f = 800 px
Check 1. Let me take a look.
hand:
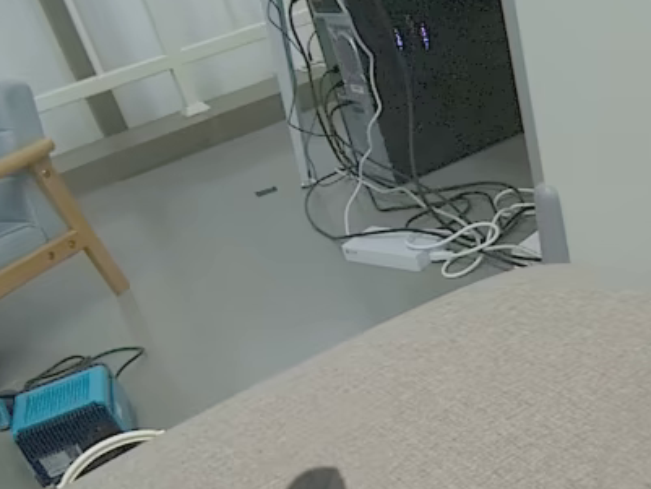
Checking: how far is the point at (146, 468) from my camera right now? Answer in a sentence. It's roughly 0.454 m from the lens.
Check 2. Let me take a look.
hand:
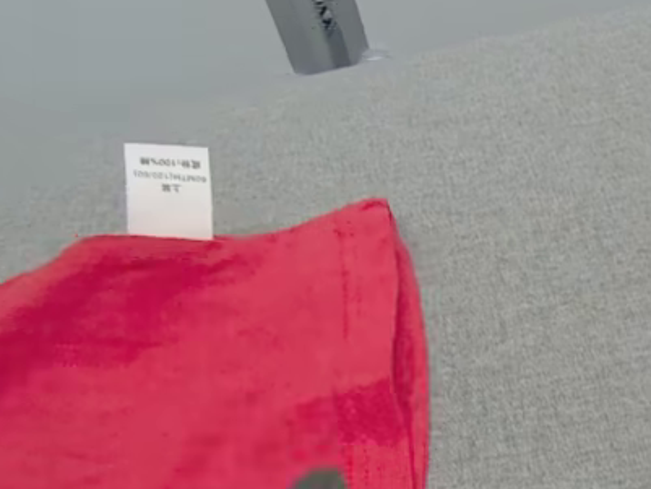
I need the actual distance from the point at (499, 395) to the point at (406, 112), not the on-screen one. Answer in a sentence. I get 0.172 m.
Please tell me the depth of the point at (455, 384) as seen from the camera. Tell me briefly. Somewhere near 0.216 m.
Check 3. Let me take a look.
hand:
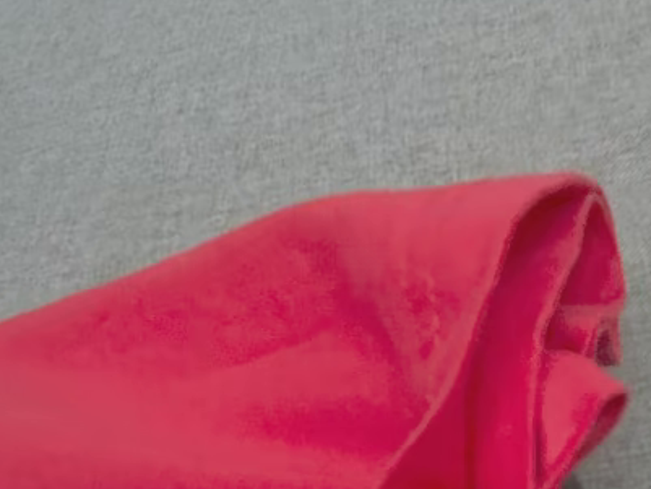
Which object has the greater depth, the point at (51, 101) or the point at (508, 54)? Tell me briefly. The point at (51, 101).
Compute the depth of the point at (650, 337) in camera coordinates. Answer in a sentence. That's 0.136 m.
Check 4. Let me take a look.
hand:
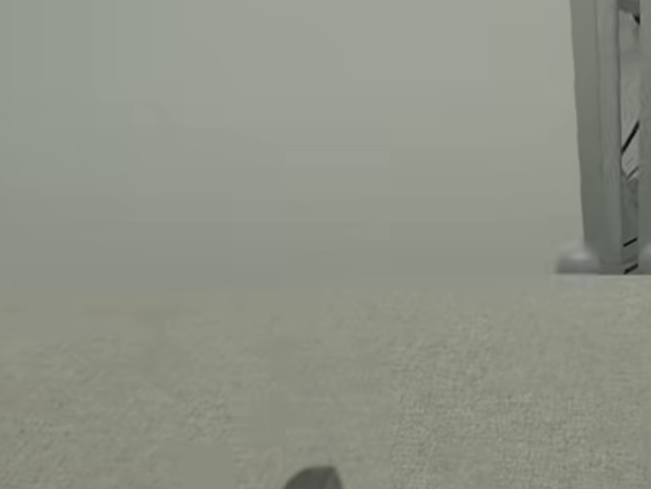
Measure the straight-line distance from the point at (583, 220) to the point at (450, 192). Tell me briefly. Approximately 0.119 m.
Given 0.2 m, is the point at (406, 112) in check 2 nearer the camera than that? no
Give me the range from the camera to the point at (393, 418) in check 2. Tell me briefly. Somewhere near 0.206 m.
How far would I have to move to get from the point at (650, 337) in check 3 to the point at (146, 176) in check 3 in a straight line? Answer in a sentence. That's roughly 0.136 m.
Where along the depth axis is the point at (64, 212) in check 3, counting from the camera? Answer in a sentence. The point at (64, 212) in check 3 sits about 0.226 m away.
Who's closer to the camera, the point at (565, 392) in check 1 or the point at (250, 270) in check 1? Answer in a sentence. The point at (565, 392) in check 1 sits closer.
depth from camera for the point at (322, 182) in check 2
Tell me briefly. Roughly 0.320 m from the viewpoint.
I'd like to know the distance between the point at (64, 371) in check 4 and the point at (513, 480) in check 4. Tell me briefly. Best guess: 0.246 m.
